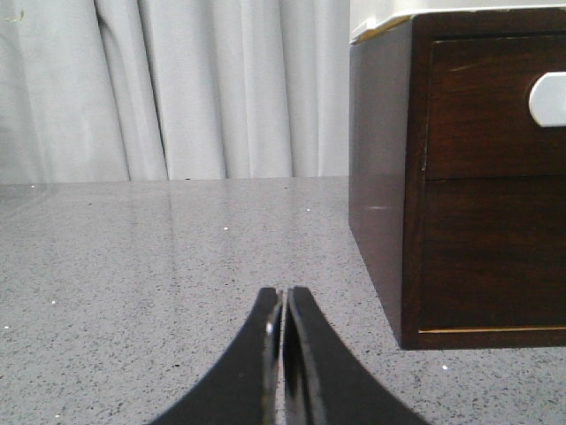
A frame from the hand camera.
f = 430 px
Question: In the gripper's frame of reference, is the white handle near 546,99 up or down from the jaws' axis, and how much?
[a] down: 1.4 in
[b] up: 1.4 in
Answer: [b] up: 1.4 in

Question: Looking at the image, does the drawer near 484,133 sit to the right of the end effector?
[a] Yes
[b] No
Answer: [a] Yes

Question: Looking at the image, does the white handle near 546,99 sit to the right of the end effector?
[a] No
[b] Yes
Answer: [b] Yes

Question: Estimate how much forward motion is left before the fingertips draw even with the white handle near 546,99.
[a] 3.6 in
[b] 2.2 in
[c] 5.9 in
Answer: [c] 5.9 in

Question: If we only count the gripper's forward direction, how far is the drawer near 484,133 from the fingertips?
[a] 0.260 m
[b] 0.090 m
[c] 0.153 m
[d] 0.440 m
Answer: [c] 0.153 m

